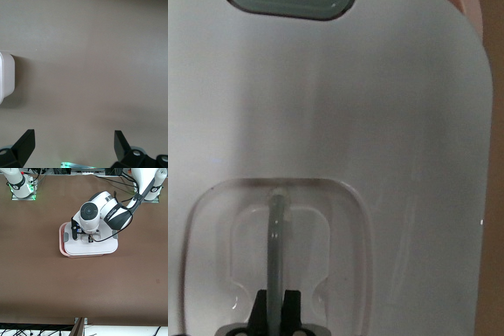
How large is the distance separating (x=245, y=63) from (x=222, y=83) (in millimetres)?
17

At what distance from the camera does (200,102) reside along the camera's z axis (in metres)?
0.178

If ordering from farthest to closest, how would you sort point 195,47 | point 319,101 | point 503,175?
1. point 503,175
2. point 319,101
3. point 195,47

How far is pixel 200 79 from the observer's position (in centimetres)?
17.7

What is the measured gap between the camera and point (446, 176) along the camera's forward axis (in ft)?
0.723

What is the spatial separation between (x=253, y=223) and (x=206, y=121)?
6.3cm

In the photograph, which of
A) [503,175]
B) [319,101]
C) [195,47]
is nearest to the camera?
[195,47]

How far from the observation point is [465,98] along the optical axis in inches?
8.50

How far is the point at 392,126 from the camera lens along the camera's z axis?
0.213 metres

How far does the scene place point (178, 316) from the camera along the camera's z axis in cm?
18.1

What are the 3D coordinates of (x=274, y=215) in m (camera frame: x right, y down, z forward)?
(-0.032, 0.024, 0.170)

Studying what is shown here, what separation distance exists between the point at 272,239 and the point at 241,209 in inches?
1.65

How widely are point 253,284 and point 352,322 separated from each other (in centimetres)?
6.8

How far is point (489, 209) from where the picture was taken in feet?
1.318

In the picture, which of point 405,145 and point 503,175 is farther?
point 503,175

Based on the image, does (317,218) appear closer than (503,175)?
Yes

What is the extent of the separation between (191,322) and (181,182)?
3.21 inches

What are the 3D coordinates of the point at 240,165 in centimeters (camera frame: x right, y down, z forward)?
(-5.5, -0.1, 18.7)

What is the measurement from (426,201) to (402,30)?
0.104m

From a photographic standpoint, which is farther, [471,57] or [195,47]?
[471,57]

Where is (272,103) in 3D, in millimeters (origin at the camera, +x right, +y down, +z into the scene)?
(-36, -36, 190)

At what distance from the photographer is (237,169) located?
0.613ft

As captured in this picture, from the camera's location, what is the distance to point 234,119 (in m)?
0.184
